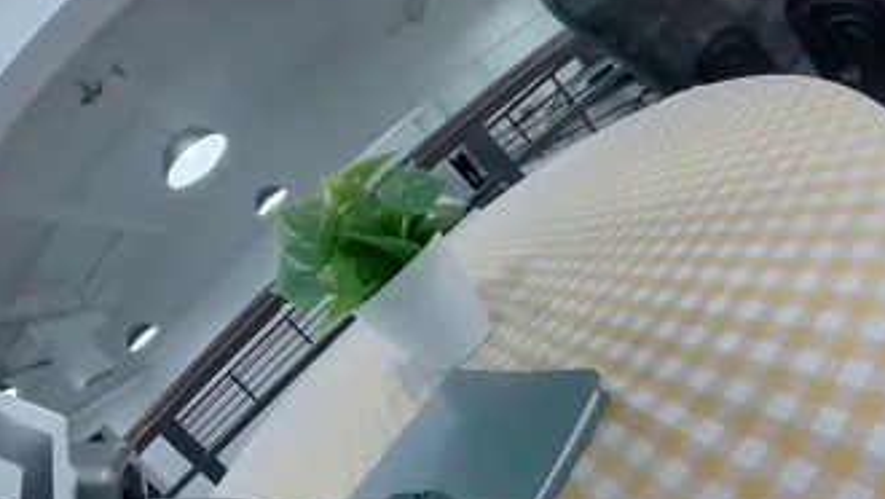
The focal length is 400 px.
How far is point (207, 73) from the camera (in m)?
3.212
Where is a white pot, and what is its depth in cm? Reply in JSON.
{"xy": [427, 312], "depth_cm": 31.6}
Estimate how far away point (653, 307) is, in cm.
20.6
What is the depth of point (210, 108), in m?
3.597
